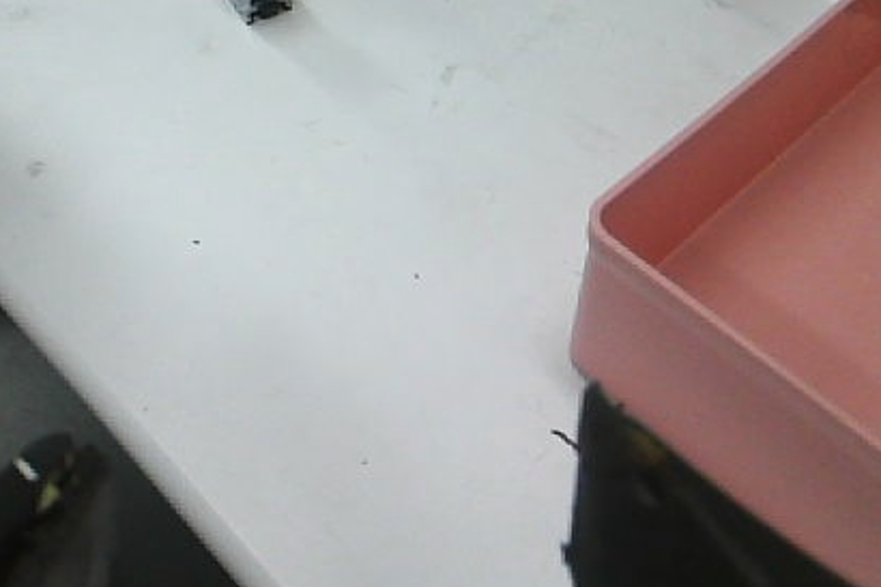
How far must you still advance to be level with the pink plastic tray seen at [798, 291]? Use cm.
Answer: 34.7 centimeters
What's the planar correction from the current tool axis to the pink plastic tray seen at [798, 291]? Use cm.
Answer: 21.5 centimeters right; 13.3 centimeters down
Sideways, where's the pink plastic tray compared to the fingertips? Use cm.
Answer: 21.5 centimeters right
